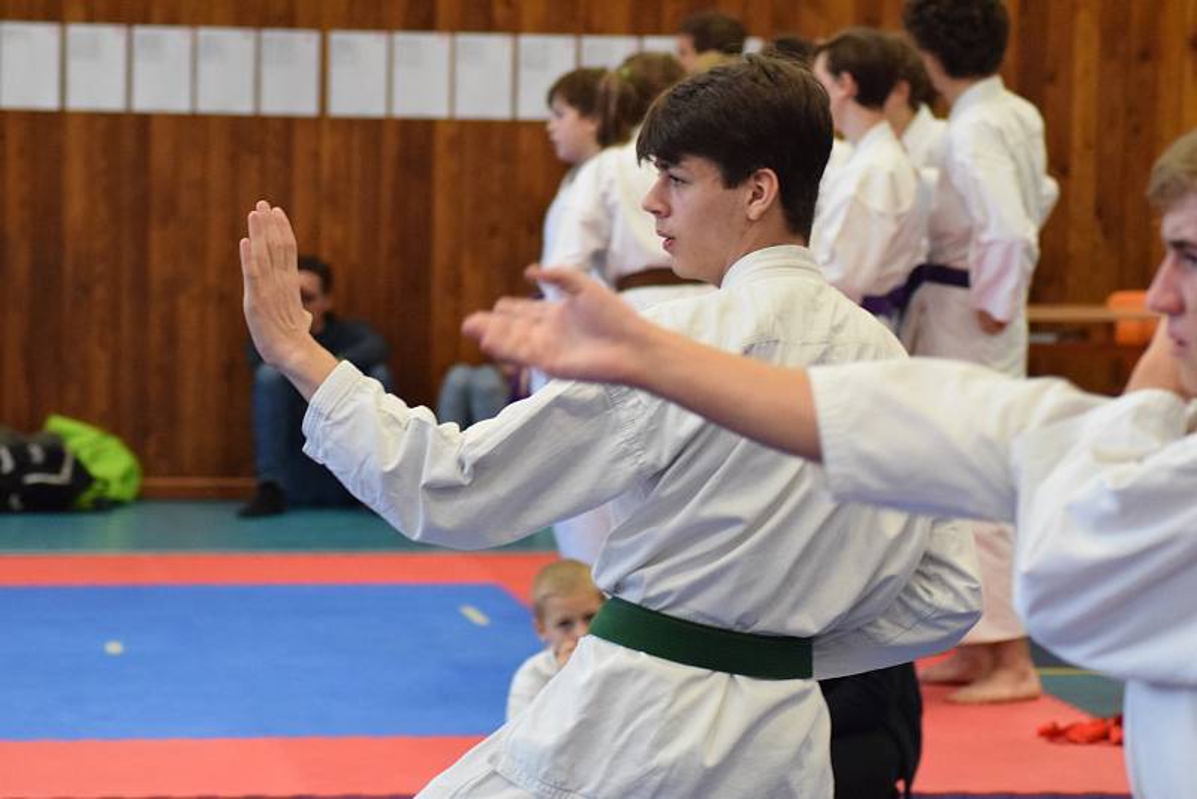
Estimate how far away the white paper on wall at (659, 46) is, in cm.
1539.9
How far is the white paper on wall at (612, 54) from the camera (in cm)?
1534.9
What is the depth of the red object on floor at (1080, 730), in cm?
823.8
